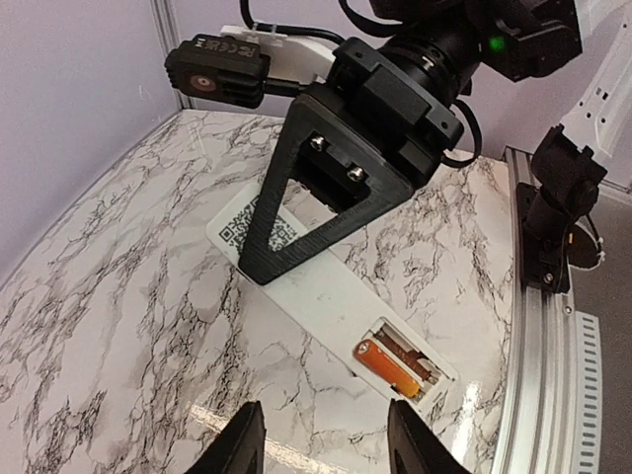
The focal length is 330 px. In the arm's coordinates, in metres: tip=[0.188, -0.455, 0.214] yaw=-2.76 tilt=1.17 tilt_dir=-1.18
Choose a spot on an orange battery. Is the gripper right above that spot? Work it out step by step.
Orange battery: at (367, 353)
Where the gripper would land: (330, 467)
Gap right in the picture ≈ 0.020 m
Gap up in the picture ≈ 0.041 m
Picture right, in the arm's axes = (cos(yaw), sin(yaw)) = (cos(-2.76), sin(-2.76)) = (-0.928, -0.372)
Picture up, in the arm's axes = (-sin(yaw), cos(yaw)) = (0.372, -0.928)
Move = gap right · picture right + gap up · picture up = 0.020 · (-0.928, -0.372) + 0.041 · (0.372, -0.928) = (-0.003, -0.045) m
Goal = tip + move = (0.188, -0.455) + (-0.003, -0.045) = (0.185, -0.500) m
Distance to move = √((-0.003)² + (-0.045)²) = 0.045 m
Lined up (within 0.02 m)? 0.045 ≥ 0.02, so no
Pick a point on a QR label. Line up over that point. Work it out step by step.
QR label: at (233, 234)
Where the gripper would land: (330, 467)
Gap right in the picture ≈ -0.040 m
Gap up in the picture ≈ 0.077 m
Picture right, in the arm's axes = (cos(yaw), sin(yaw)) = (cos(-2.76), sin(-2.76)) = (-0.928, -0.372)
Picture up, in the arm's axes = (-sin(yaw), cos(yaw)) = (0.372, -0.928)
Move = gap right · picture right + gap up · picture up = -0.040 · (-0.928, -0.372) + 0.077 · (0.372, -0.928) = (0.066, -0.057) m
Goal = tip + move = (0.188, -0.455) + (0.066, -0.057) = (0.254, -0.512) m
Distance to move = √(0.066² + (-0.057)²) = 0.087 m
Lined up to begin with (within 0.02 m)? 0.087 ≥ 0.02, so no
